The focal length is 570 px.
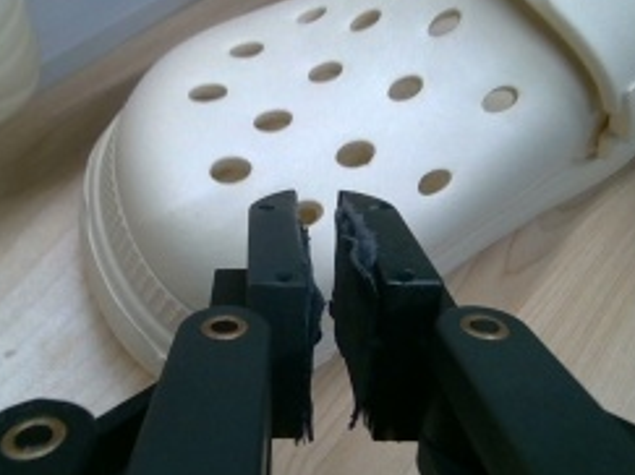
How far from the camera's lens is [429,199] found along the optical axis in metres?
0.131

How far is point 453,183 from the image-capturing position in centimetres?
13.7

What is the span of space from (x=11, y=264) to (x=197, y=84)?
81 mm

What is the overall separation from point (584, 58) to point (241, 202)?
101 mm

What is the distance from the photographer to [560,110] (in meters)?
0.156

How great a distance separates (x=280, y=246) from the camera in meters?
0.084

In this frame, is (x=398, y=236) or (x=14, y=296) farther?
(x=14, y=296)

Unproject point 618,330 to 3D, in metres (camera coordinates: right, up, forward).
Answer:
(0.114, -0.036, 0.229)

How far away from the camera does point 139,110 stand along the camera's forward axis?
0.136 metres

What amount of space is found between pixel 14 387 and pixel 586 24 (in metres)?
0.179

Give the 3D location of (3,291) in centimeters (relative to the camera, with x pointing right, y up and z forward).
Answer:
(-9.2, -1.6, 15.8)

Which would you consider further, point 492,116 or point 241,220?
point 492,116

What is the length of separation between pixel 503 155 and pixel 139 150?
9.1cm

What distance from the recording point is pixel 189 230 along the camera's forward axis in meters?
0.109

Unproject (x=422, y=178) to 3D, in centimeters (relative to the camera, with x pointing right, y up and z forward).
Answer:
(2.3, 1.3, 13.1)

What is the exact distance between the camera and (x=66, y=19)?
0.197m

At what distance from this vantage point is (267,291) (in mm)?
76

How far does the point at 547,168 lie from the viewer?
0.536 feet

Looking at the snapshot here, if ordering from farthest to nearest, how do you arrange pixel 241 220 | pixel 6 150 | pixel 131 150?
pixel 6 150 → pixel 131 150 → pixel 241 220

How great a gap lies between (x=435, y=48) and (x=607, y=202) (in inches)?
5.81

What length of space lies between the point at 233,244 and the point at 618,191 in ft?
0.712

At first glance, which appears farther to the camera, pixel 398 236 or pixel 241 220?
pixel 241 220

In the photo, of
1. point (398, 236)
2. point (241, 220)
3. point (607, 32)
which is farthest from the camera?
point (607, 32)
